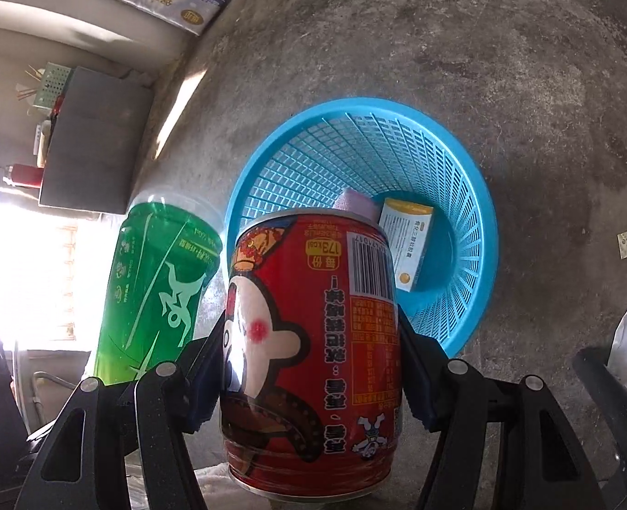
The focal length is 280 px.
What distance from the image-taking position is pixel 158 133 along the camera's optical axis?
0.847 metres

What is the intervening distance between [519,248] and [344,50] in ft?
1.538

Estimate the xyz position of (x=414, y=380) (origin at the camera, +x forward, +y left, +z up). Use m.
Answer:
(0.079, -0.032, -0.040)

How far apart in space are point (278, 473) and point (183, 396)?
0.114 feet

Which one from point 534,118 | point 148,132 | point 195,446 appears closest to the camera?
point 534,118

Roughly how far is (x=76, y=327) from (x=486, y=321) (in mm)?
2688

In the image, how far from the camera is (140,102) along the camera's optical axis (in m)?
0.885

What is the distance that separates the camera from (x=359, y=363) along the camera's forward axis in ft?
0.244

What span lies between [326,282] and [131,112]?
1232 millimetres

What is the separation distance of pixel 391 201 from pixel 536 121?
0.261 meters

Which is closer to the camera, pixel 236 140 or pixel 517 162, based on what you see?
pixel 517 162

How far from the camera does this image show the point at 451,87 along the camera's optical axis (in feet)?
1.126

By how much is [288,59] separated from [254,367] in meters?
0.652

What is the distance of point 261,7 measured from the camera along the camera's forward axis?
598mm

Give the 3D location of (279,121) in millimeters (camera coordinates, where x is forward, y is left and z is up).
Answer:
(524, 69, 270)

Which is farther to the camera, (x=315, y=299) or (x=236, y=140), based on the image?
(x=236, y=140)

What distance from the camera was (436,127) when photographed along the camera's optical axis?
0.165 meters

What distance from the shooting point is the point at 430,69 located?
359 millimetres

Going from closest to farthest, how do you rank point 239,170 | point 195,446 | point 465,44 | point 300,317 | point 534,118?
point 300,317 < point 534,118 < point 465,44 < point 239,170 < point 195,446

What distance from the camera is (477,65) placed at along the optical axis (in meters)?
0.315

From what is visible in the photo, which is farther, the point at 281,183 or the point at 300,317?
the point at 281,183

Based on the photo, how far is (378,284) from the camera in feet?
0.288

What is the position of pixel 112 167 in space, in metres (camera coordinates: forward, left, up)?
(0.876, 0.802, 0.340)
